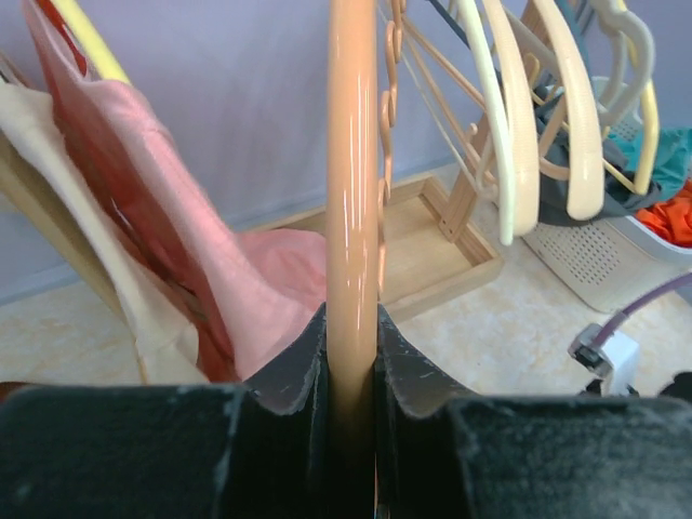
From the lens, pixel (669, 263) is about 557 millimetres away.
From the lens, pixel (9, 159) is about 290 millimetres away.
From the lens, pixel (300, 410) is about 64 millimetres away.
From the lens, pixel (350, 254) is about 94 millimetres away.
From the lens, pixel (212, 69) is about 580 millimetres away.
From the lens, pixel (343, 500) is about 91 millimetres away.
